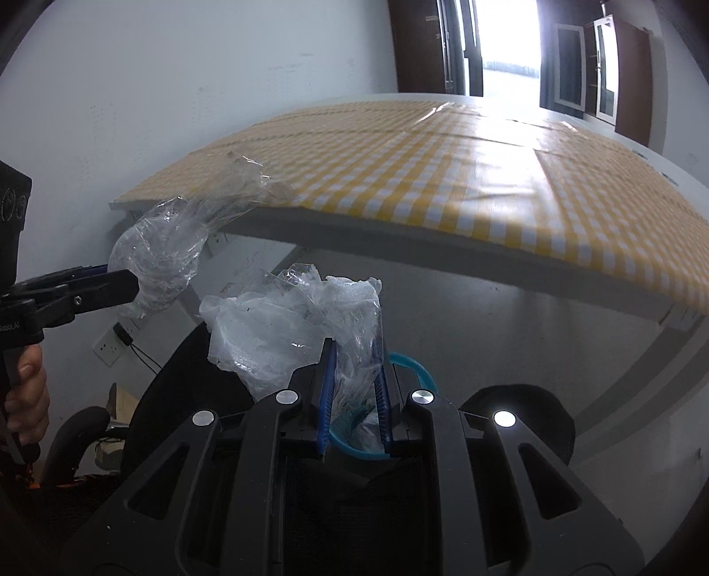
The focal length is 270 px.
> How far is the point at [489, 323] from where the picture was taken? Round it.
Around 92 centimeters.
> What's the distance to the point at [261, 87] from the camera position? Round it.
Around 86 centimeters.
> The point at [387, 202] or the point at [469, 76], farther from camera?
The point at [469, 76].
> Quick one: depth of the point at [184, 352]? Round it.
Around 36 centimeters.
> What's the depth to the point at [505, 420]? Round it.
Around 6 centimeters.
